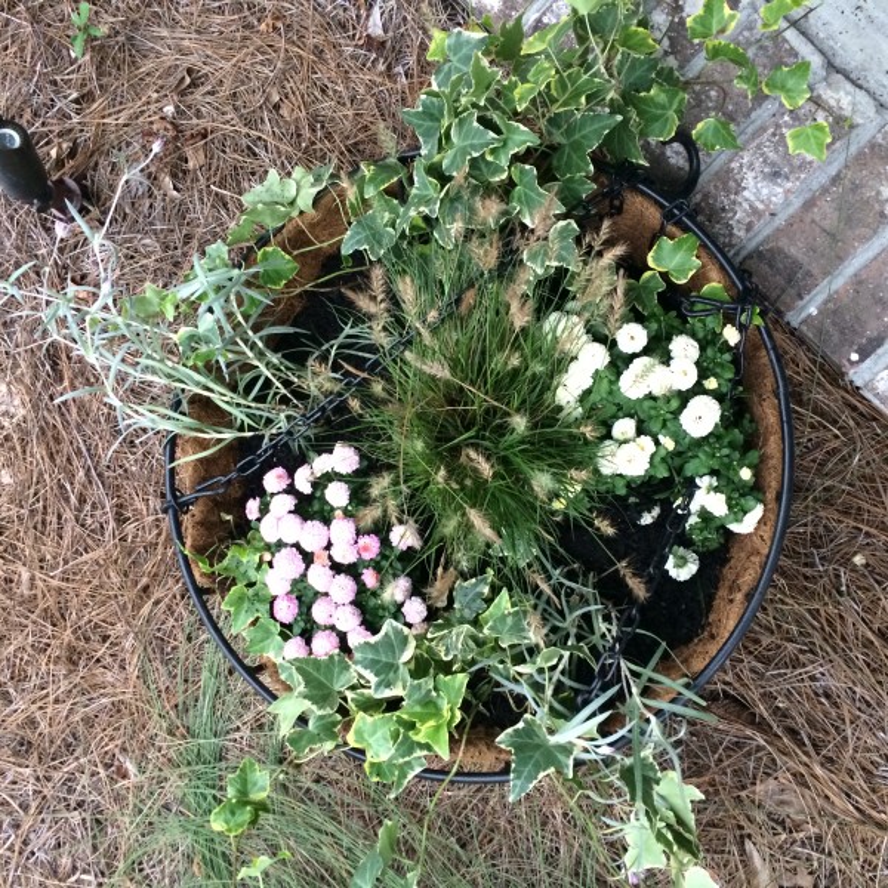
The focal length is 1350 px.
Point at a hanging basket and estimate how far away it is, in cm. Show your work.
Position in the image: (631, 228)
Edges: (169, 499), (786, 410)
Apparent span = √((786 − 169)² + (499 − 410)²) = 623 px
Physical span ≈ 43.2 cm
Depth = focal length × physical span ÷ apparent span = 1350 × 43.2 ÷ 623 = 93.6 cm
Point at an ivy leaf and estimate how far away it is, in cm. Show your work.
Position in the image: (533, 755)
Edges: (526, 715), (539, 780)
Apparent span = √((539 − 526)² + (780 − 715)²) = 66 px
Physical span ≈ 4.1 cm
Depth = focal length × physical span ÷ apparent span = 1350 × 4.1 ÷ 66 = 83.9 cm
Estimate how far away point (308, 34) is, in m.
1.121
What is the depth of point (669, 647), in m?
0.959
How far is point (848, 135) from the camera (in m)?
0.938
